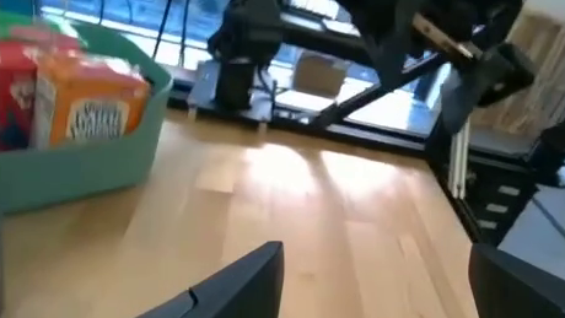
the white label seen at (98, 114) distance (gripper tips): 35 centimetres.
